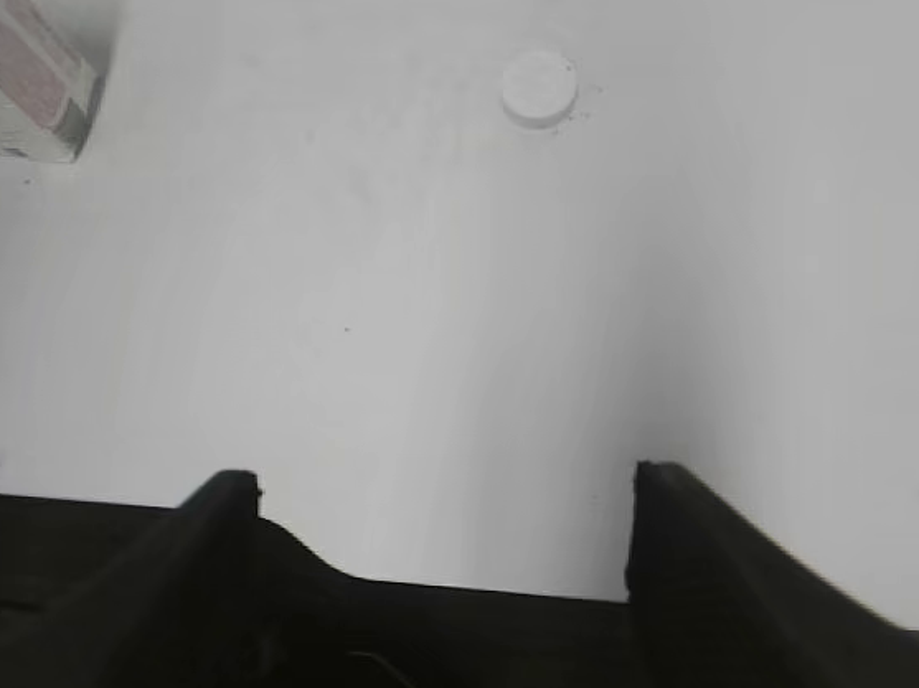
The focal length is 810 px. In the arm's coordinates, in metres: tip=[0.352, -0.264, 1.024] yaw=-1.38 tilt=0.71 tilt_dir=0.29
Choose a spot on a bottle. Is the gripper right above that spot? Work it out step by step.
Bottle: at (14, 71)
Going straight down, the gripper lands at: (486, 567)
Offset right in the image ≈ -0.209 m
Offset up in the image ≈ 0.223 m
Image right, in the arm's axes = (cos(yaw), sin(yaw)) = (cos(-1.38), sin(-1.38)) = (0.190, -0.982)
Image up, in the arm's axes = (-sin(yaw), cos(yaw)) = (0.982, 0.190)
Move = offset right × image right + offset up × image up = -0.209 × (0.190, -0.982) + 0.223 × (0.982, 0.190) = (0.179, 0.248) m
Target = tip + move = (0.352, -0.264) + (0.179, 0.248) = (0.531, -0.016) m
Length of the move = √(0.179² + 0.248²) = 0.306 m
Lined up (within 0.02 m)? 0.306 ≥ 0.02, so no
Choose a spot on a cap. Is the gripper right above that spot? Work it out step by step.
Cap: at (538, 84)
Going straight down, the gripper lands at: (486, 567)
Offset right in the image ≈ 0.034 m
Offset up in the image ≈ 0.242 m
Image right, in the arm's axes = (cos(yaw), sin(yaw)) = (cos(-1.38), sin(-1.38)) = (0.190, -0.982)
Image up, in the arm's axes = (-sin(yaw), cos(yaw)) = (0.982, 0.190)
Move = offset right × image right + offset up × image up = 0.034 × (0.190, -0.982) + 0.242 × (0.982, 0.190) = (0.244, 0.013) m
Target = tip + move = (0.352, -0.264) + (0.244, 0.013) = (0.596, -0.251) m
Length of the move = √(0.244² + 0.013²) = 0.244 m
Lined up (within 0.02 m)? 0.244 ≥ 0.02, so no
